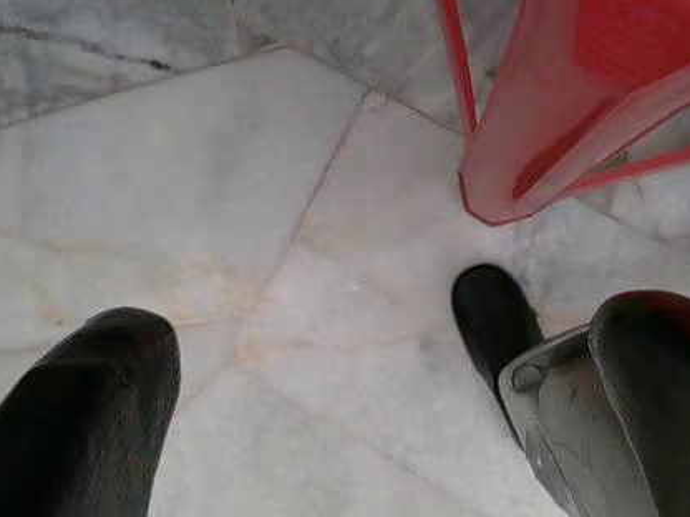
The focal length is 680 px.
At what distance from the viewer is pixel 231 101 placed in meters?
0.674

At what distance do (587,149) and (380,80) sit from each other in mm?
366

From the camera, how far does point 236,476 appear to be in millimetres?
687

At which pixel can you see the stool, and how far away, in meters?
[637, 27], 0.208 meters

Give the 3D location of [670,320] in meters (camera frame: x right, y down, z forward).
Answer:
(0.042, 0.008, 0.085)

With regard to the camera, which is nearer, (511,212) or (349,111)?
(511,212)

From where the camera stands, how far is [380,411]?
66.1 cm

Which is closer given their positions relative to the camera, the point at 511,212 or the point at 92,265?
the point at 511,212

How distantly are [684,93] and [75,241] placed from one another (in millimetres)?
619

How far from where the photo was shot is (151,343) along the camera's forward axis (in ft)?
0.297

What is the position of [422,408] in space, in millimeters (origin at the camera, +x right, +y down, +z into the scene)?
(75, 149, 654)

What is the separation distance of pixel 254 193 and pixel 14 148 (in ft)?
0.879

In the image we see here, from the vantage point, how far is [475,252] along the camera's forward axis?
0.643 m

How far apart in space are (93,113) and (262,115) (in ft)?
0.591

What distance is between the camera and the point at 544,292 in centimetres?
63.5

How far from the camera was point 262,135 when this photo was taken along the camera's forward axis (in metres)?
0.670

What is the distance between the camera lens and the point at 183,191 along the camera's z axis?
0.686 m
